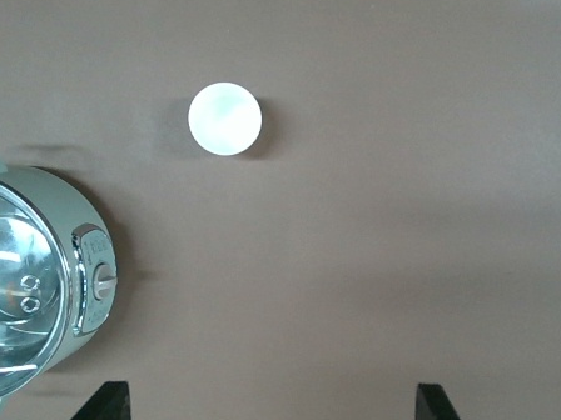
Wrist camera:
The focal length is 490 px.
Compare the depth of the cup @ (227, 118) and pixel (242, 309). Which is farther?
pixel (242, 309)
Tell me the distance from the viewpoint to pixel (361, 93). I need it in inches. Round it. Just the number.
23
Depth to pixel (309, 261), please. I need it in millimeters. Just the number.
612
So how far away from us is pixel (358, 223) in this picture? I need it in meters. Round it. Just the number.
0.61
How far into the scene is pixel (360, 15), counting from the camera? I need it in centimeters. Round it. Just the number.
59
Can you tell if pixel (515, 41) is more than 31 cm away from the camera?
Yes.
